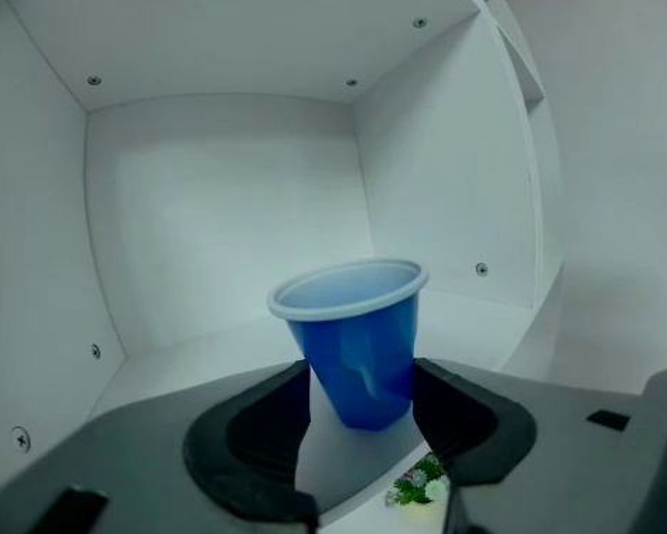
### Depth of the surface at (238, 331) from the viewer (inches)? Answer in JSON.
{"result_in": 10.3}

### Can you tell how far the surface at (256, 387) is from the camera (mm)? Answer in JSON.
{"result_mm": 70}

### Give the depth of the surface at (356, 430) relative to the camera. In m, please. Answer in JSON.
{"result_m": 0.097}

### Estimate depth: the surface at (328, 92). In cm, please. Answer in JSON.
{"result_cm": 26.9}

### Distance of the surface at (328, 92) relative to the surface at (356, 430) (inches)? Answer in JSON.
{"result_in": 15.3}

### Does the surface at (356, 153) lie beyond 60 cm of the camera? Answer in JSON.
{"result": false}

